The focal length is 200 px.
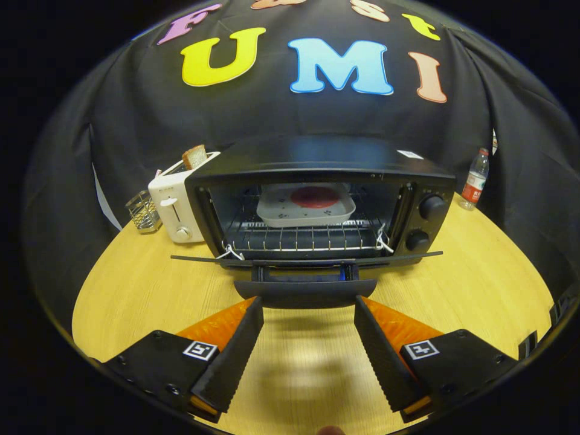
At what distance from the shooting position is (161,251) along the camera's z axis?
1.160 ft

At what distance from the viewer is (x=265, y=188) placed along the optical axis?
1.301 feet

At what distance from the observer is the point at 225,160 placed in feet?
0.755

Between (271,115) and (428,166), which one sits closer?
(428,166)

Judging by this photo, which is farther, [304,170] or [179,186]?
[179,186]

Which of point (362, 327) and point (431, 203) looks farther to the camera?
point (431, 203)

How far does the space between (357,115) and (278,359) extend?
74.7 centimetres

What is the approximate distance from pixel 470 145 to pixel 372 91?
21.90 inches

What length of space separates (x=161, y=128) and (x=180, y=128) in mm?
96

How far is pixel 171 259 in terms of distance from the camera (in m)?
0.333

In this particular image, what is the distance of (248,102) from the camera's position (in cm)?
53.9

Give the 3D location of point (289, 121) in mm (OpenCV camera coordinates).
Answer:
(-12, -363, 581)

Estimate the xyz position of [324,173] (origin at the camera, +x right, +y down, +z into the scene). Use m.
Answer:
(0.030, -0.045, 0.172)

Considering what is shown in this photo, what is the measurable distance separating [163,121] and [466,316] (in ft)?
3.285

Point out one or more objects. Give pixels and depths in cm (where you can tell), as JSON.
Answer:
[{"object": "water bottle", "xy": [475, 180]}, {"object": "glass", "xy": [144, 211]}, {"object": "round wooden table", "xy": [464, 290], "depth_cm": 19.9}, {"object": "wire rack", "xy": [301, 237]}, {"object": "white pop-up toaster", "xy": [177, 202], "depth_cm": 30.3}, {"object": "black toaster oven", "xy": [319, 199]}]

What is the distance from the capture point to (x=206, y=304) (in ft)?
0.812

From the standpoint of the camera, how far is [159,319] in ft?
0.725

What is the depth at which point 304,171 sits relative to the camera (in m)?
0.174
